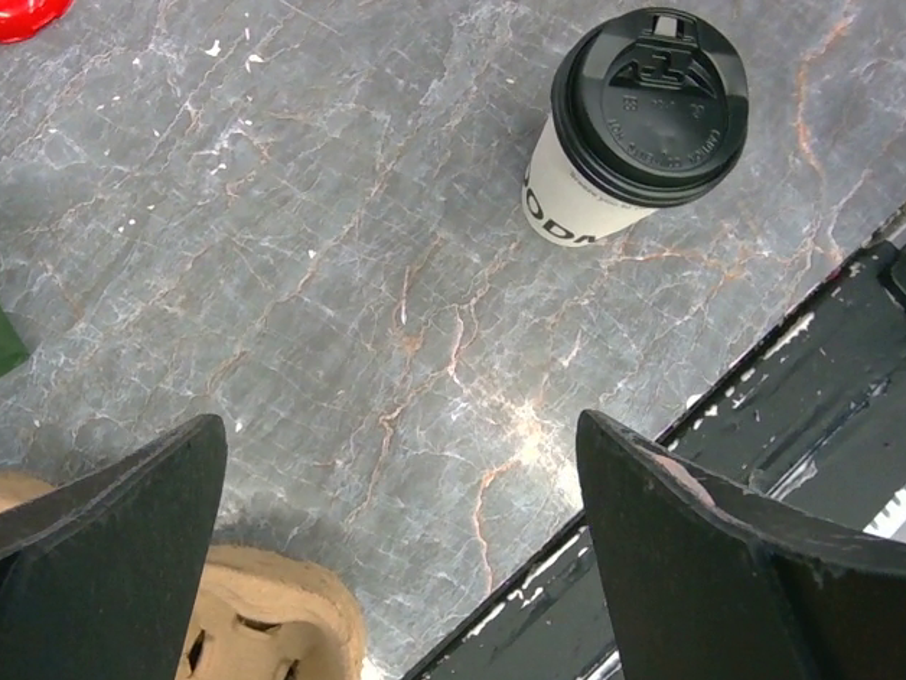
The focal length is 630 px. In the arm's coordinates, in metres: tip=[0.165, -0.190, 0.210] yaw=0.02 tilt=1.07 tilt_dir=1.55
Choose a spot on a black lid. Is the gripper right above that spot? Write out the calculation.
Black lid: at (649, 97)
Where the gripper would land: (370, 449)
Offset right in the picture ≈ 0.116 m
Offset up in the picture ≈ 0.147 m
Picture right, in the arm's axes = (cos(yaw), sin(yaw)) = (cos(0.02), sin(0.02)) = (1.000, 0.020)
Picture up, in the arm's axes = (-sin(yaw), cos(yaw)) = (-0.020, 1.000)
Move = offset right × picture right + offset up × picture up = 0.116 × (1.000, 0.020) + 0.147 × (-0.020, 1.000) = (0.113, 0.149) m
Target = tip + move = (0.165, -0.190) + (0.113, 0.149) = (0.278, -0.041) m
Distance to move = √(0.113² + 0.149²) = 0.187 m
Lined up (within 0.02 m)? 0.187 ≥ 0.02, so no
